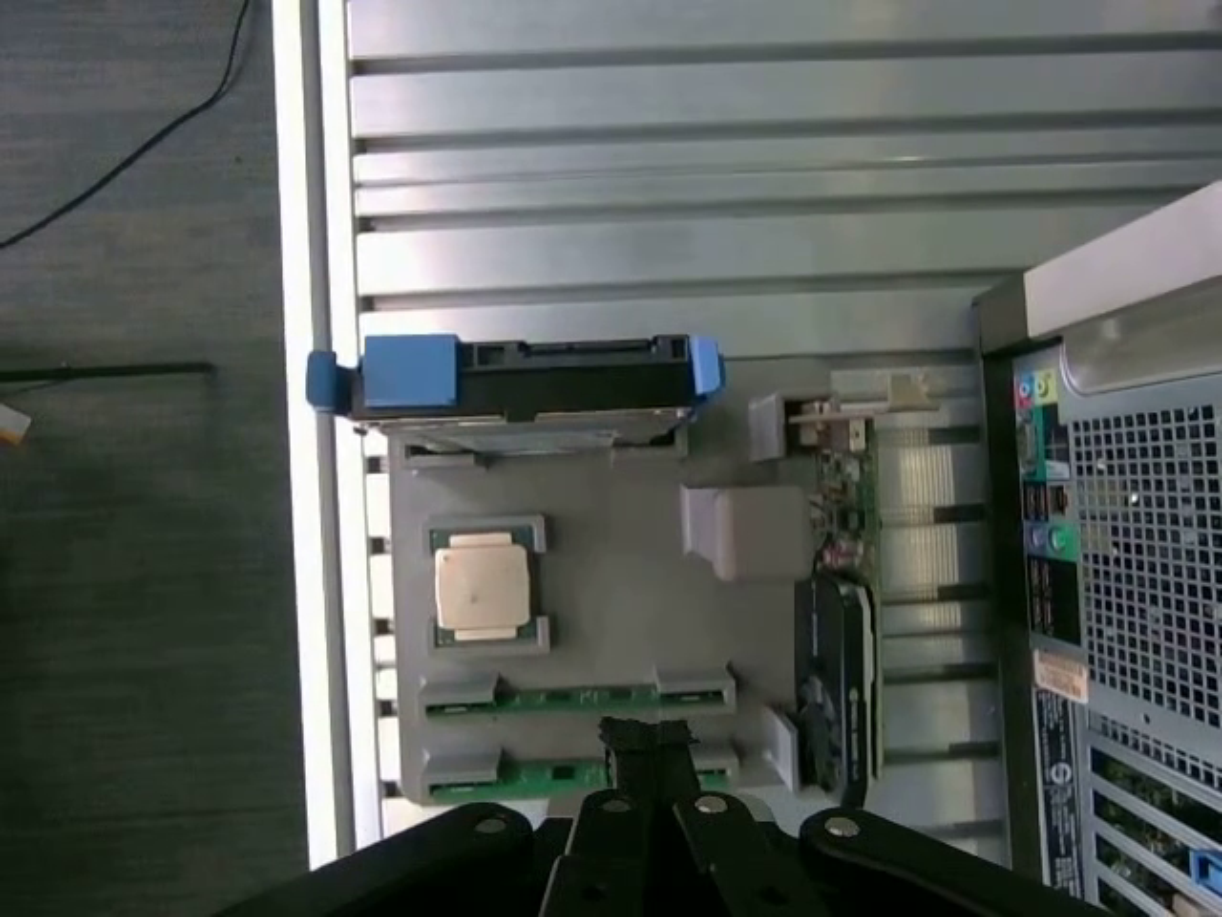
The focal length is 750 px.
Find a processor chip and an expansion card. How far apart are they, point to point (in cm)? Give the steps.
Processor chip: pixel (482, 583), depth ≈ 34.9 cm
Expansion card: pixel (841, 660), depth ≈ 29.5 cm
Difference in the image plane ≈ 15.2 cm
Depth difference = 34.9 - 29.5 = 5.4 cm
Total distance = √(difference in the image plane² + depth difference²) = √(15.2² + 5.4²) = 16.1 cm
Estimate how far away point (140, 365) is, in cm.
114.6
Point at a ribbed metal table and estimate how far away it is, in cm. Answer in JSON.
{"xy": [669, 172], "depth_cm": 37.9}
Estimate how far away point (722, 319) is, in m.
0.377
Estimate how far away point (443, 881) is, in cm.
9.0
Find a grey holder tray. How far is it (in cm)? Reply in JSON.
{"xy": [611, 612], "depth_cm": 36.4}
